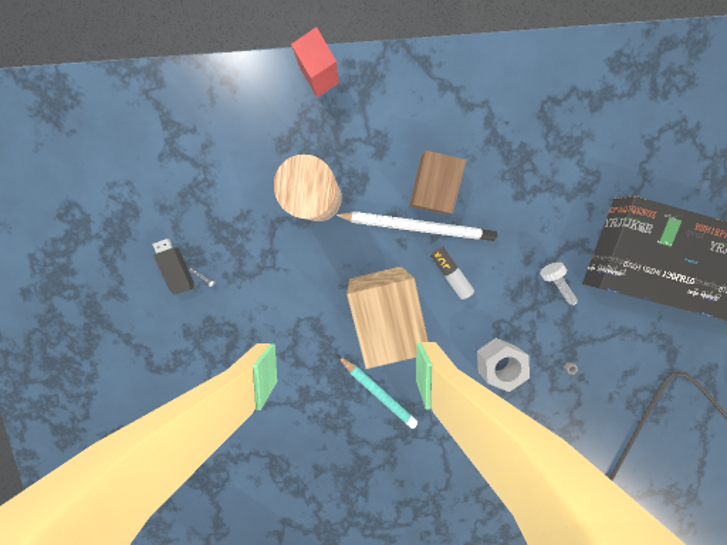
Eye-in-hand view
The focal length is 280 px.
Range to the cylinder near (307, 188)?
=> 182 millimetres
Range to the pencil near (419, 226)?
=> 241 millimetres
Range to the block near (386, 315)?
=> 195 millimetres
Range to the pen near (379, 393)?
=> 264 millimetres
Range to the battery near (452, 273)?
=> 242 millimetres
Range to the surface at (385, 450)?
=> 283 millimetres
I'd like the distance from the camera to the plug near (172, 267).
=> 243 millimetres
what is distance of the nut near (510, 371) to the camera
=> 263 millimetres
